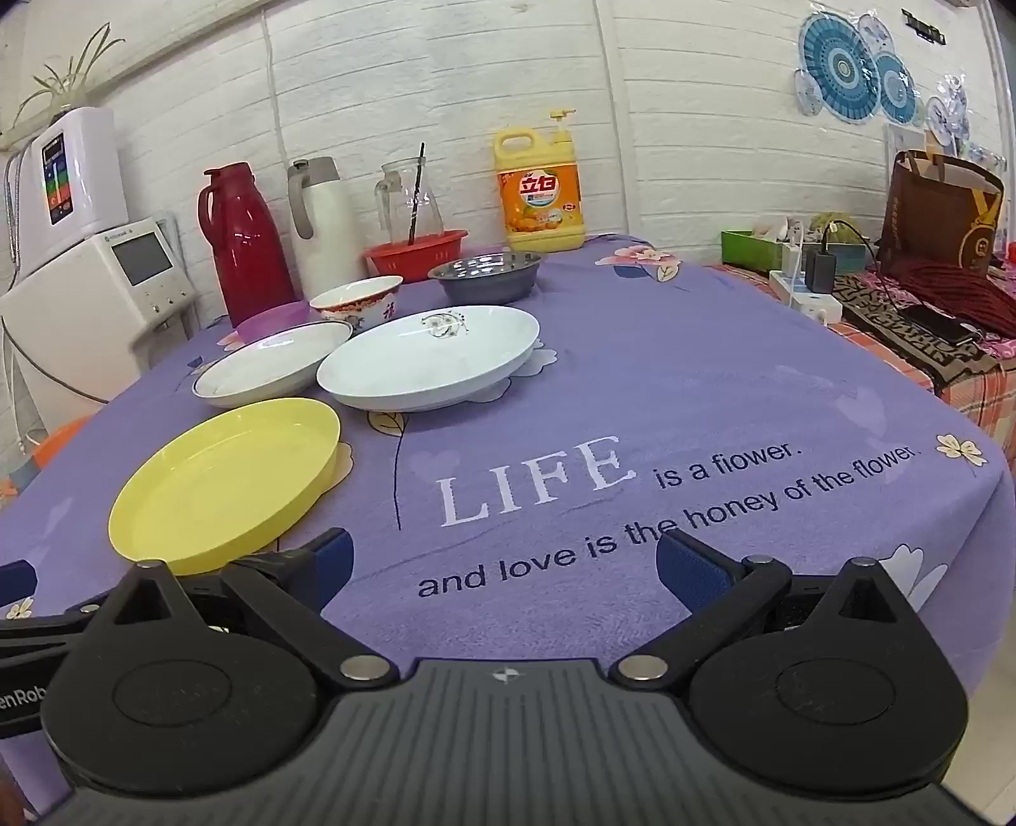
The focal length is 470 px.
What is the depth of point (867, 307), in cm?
61.4
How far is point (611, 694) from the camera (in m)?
0.050
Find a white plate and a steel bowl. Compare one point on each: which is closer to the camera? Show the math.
White plate: pixel (432, 359), depth ≈ 40.7 cm
Steel bowl: pixel (502, 276), depth ≈ 50.0 cm
Compare the depths: 40.7 < 50.0
Closer: white plate
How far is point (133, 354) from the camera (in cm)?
67.6
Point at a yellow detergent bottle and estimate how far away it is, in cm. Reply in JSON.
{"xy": [538, 176], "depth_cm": 75.0}
